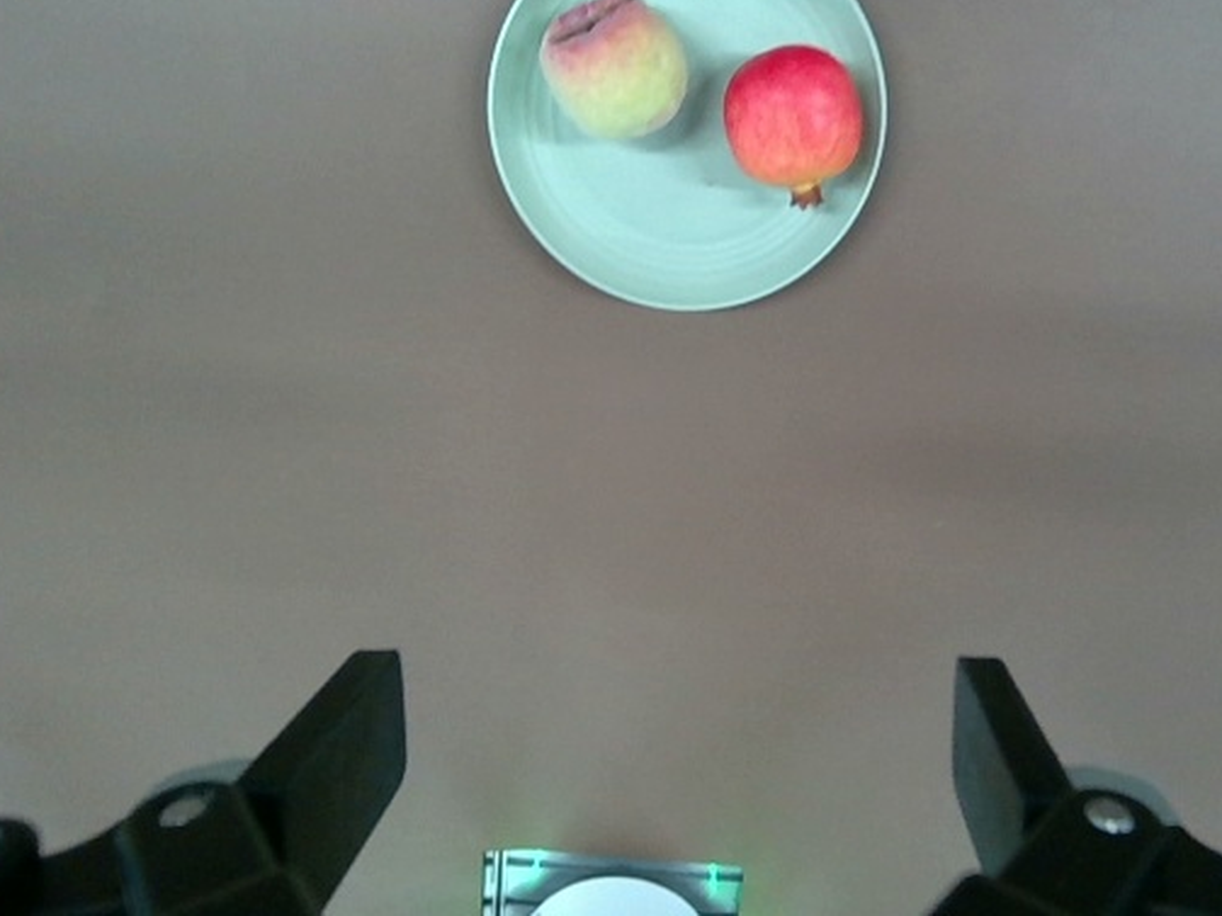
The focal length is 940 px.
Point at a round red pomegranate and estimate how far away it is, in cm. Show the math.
Position in the image: (788, 103)
Opposite edges: (737, 71), (852, 164)
Size in pixels = √((852 − 737)² + (164 − 71)²) = 148 px
True size ≈ 7.9 cm
Distance = focal length × true size ÷ size in pixels = 940 × 7.9 ÷ 148 = 50.2 cm
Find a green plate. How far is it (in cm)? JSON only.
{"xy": [654, 217], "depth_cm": 56.8}
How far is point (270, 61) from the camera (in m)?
0.543
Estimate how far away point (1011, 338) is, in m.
0.598
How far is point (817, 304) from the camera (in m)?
0.590
